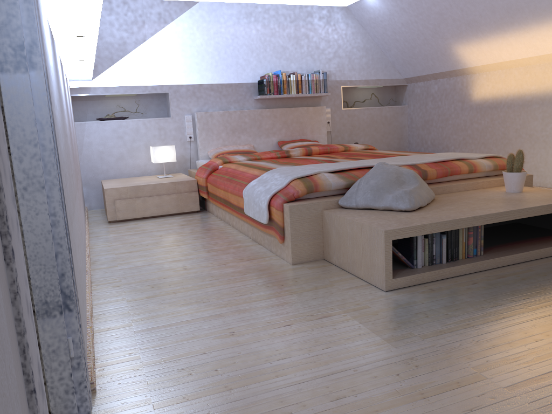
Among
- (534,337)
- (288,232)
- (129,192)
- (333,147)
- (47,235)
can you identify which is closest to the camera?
(47,235)

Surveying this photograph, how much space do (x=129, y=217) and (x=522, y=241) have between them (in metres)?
3.27

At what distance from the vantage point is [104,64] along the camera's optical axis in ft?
16.6

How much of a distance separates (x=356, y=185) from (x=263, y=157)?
191 centimetres

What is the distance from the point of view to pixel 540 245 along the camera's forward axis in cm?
275

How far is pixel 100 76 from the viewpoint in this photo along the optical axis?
16.6 feet

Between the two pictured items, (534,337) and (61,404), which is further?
(534,337)

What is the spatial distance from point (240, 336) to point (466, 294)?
1080mm

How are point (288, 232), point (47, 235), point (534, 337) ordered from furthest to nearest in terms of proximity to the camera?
point (288, 232), point (534, 337), point (47, 235)

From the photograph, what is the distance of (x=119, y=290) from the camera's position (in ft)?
8.39

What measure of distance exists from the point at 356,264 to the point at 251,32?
3922mm

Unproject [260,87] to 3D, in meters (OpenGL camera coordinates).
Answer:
(-0.18, 1.41, -5.63)

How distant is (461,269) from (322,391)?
1.29m

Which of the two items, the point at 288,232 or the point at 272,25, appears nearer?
the point at 288,232

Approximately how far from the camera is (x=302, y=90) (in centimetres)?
572

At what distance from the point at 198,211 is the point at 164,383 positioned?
3.25m

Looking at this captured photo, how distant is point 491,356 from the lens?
5.43ft

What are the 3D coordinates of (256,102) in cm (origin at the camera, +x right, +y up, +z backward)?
(-23, 125, -575)

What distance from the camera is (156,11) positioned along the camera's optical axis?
5183 millimetres

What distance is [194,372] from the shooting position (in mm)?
1661

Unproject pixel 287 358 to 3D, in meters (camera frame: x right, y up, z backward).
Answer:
(0.04, -0.55, -1.72)

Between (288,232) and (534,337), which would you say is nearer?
(534,337)

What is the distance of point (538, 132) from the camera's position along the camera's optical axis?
15.4 feet
